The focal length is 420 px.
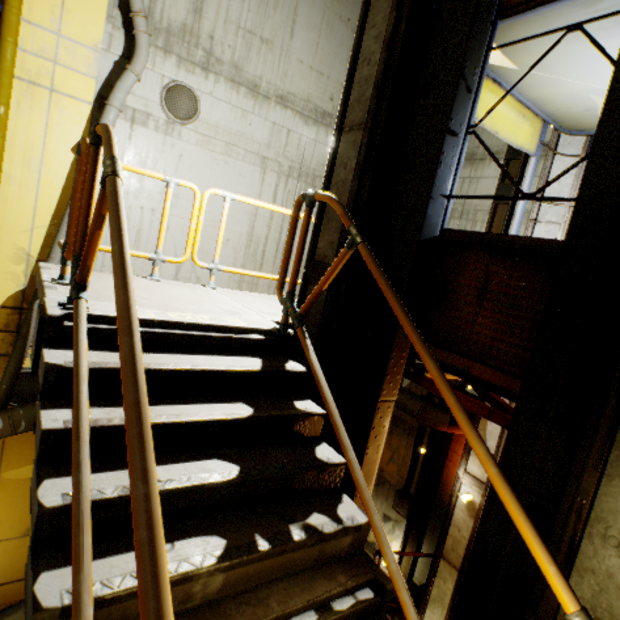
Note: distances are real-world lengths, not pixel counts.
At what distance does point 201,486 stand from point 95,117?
8076 mm

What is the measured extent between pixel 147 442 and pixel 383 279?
1.98 metres

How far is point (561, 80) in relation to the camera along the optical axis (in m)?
4.55

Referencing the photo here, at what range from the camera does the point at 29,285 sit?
27.2ft

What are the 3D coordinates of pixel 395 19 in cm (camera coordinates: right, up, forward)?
(77, 261, 372)

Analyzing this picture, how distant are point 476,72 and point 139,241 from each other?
7.53 meters

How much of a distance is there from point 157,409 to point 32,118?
7373 mm

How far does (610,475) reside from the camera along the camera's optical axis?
6.78 ft

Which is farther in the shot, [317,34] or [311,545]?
[317,34]

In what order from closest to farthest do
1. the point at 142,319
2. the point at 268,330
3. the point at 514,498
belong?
1. the point at 514,498
2. the point at 142,319
3. the point at 268,330

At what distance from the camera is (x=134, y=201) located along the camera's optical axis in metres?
8.90

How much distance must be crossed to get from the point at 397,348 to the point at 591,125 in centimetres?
438

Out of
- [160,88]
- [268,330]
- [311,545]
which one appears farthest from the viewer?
[160,88]

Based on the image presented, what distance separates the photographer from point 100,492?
2.37 meters

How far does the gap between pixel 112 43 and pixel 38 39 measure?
3.85 ft

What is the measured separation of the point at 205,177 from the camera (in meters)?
9.54

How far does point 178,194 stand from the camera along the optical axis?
30.6 feet

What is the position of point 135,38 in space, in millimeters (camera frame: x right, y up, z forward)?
(-3150, 4940, 7810)

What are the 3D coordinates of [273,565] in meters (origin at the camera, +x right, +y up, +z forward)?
(-0.22, -1.56, 2.58)

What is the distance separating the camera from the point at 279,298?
4083mm

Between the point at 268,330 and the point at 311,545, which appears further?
the point at 268,330

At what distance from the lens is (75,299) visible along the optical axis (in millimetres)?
2982

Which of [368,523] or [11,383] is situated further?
[11,383]
